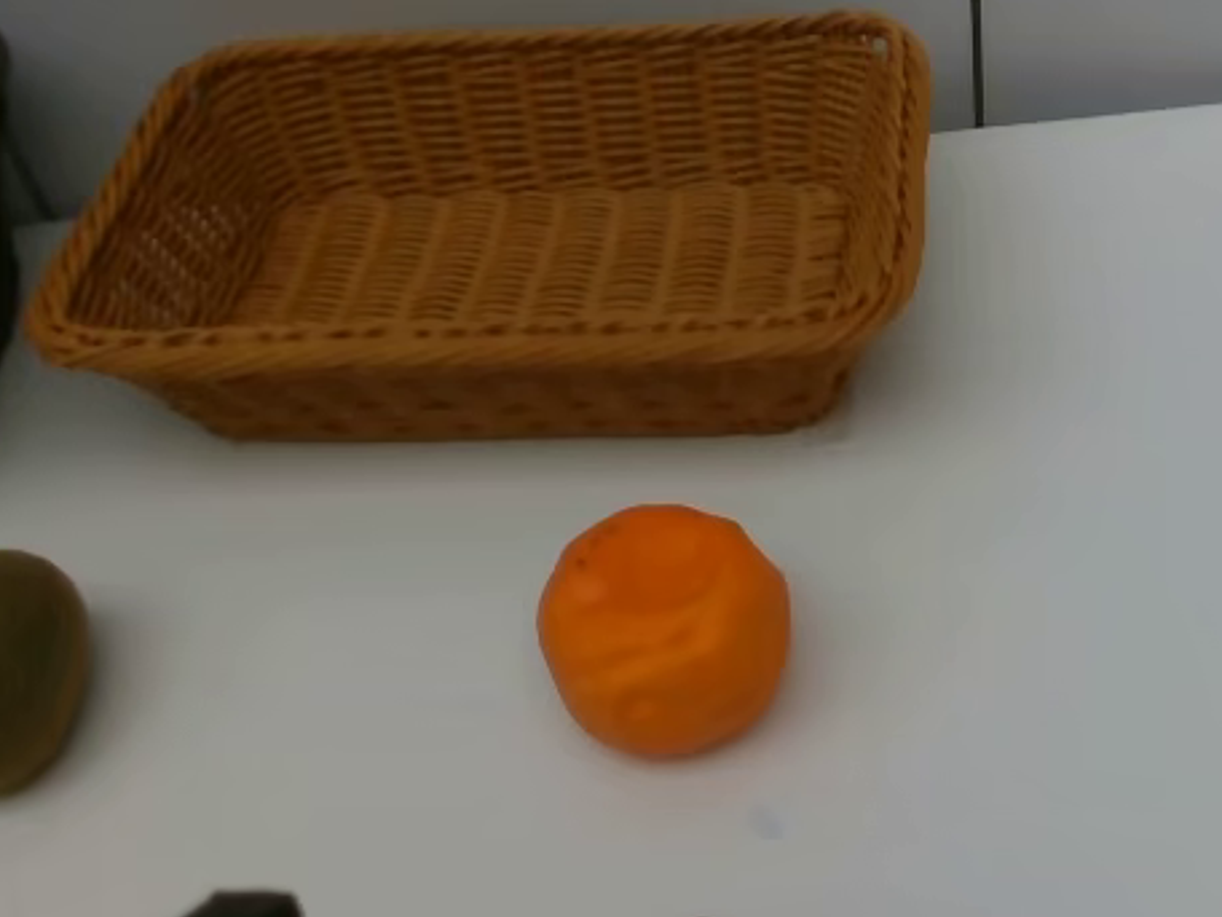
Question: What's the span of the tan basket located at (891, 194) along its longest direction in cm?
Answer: 29.2 centimetres.

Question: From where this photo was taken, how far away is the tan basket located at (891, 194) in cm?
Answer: 53.3 centimetres.

